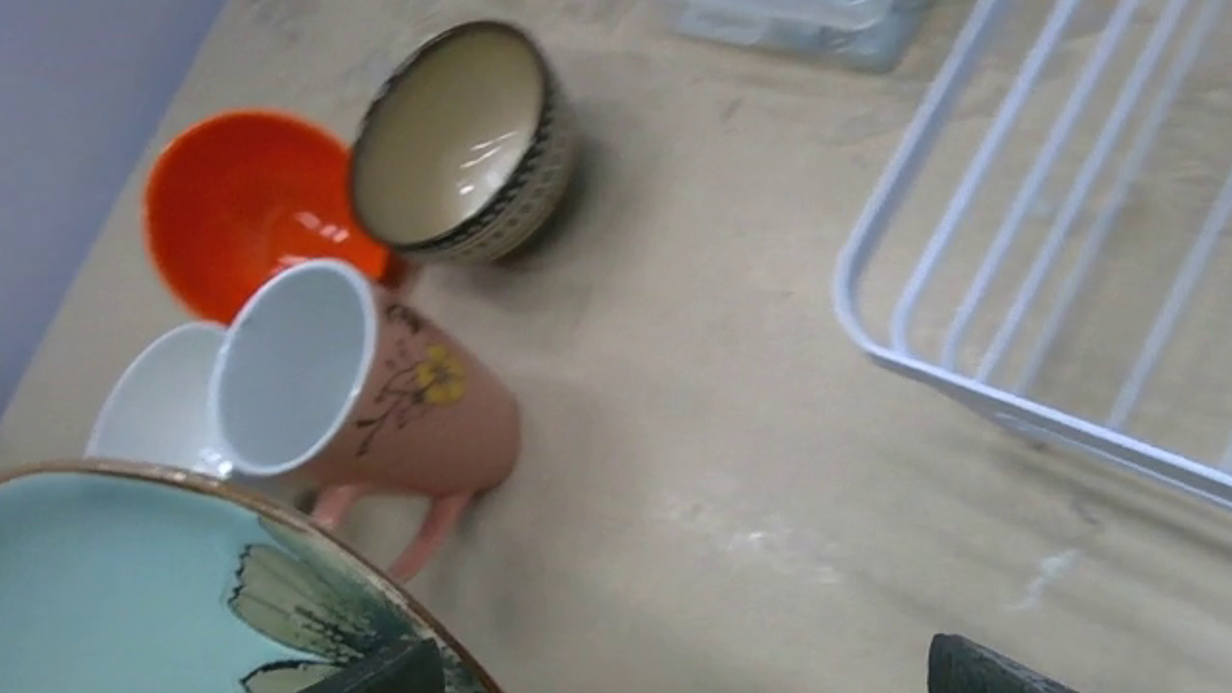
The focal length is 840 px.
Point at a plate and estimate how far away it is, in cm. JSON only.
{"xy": [110, 601], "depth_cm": 19.2}
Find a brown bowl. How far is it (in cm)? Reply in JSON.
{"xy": [471, 141], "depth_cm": 40.4}
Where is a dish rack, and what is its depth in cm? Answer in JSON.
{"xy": [1165, 256], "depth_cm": 27.1}
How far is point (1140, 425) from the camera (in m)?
0.261
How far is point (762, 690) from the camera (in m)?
0.292
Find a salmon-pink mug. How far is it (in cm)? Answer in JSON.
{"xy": [357, 402], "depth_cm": 27.5}
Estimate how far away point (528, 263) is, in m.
0.399
